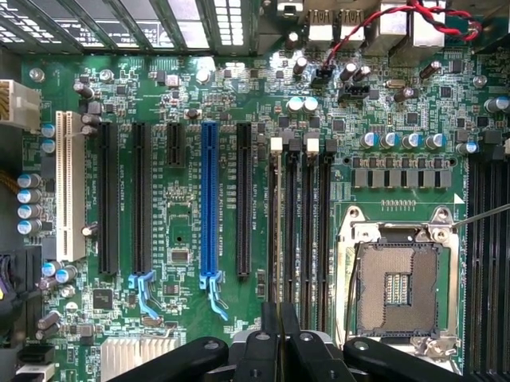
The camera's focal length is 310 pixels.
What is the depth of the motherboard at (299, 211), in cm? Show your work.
Physical span ≈ 27.2 cm
Edge pixels: (23, 219), (466, 207)
Apparent span = √((466 - 23)² + (219 - 207)²) = 443 px
Depth = focal length × physical span / apparent span = 310 × 27.2 / 443 = 19.0 cm
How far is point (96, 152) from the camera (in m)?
0.190
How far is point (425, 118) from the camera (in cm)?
19.4
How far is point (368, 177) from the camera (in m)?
0.191
